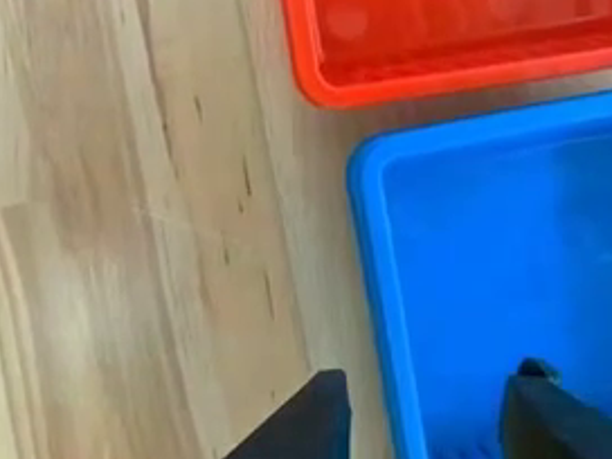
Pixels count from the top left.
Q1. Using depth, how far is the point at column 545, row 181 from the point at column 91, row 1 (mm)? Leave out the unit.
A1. 184

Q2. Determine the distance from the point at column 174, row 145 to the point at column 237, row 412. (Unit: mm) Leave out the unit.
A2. 106

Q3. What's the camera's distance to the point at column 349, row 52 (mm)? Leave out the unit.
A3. 274

